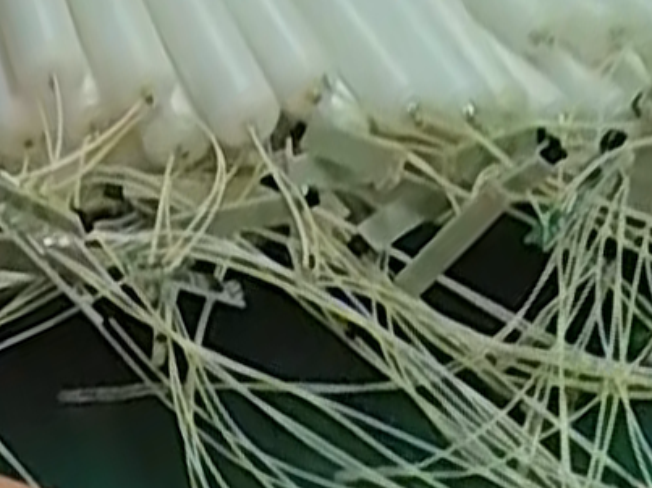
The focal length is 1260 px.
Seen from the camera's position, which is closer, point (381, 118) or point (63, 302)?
point (63, 302)

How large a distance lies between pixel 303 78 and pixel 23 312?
97mm

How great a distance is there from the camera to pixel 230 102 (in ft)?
1.023

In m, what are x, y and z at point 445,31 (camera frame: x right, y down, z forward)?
(0.035, -0.063, 0.380)

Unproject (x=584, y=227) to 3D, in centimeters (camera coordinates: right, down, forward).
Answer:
(6.8, -0.4, 34.1)

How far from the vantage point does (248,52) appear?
338mm

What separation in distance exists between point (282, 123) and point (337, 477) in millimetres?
91

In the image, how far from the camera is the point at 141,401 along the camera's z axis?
33.7 centimetres

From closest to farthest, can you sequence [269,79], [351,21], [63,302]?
[63,302] < [269,79] < [351,21]

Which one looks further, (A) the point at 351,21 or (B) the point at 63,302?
(A) the point at 351,21

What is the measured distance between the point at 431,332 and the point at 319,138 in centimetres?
5.9

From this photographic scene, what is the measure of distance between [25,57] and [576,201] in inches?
5.83

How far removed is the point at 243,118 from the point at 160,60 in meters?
0.033

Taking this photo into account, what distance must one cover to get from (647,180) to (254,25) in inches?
4.49

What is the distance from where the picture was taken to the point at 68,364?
0.313 m

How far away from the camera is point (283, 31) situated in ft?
1.160

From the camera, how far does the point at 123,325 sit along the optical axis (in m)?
0.287

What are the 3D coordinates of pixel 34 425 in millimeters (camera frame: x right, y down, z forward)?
(-75, 47, 321)

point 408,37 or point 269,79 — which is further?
point 408,37

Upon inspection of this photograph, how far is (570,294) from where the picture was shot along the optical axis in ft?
1.130

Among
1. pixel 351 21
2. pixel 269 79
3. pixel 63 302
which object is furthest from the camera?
pixel 351 21

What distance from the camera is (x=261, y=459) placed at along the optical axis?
12.17 inches

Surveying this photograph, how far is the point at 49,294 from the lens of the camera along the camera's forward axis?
0.299 meters
